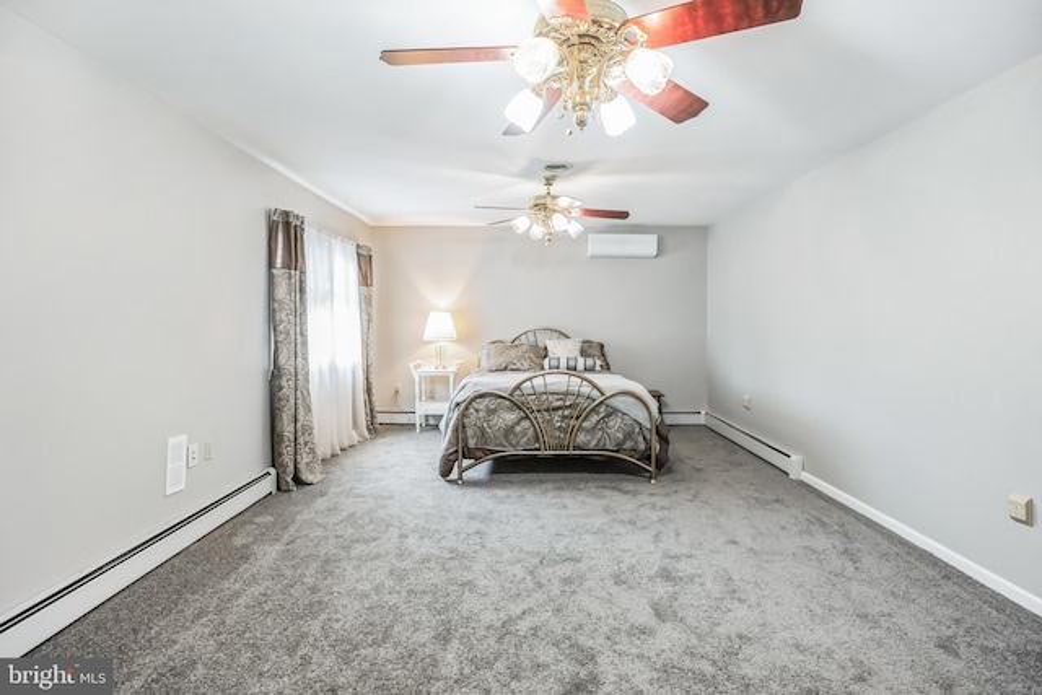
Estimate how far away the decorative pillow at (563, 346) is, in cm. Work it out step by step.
Opposite edges: (546, 347), (581, 347)
Actual size ≈ 37.5 cm
Apparent size = 581 − 546 = 35 px
Focal length ≈ 490 px
Depth = focal length × actual size / apparent size = 490 × 37.5 / 35 = 525.0 cm
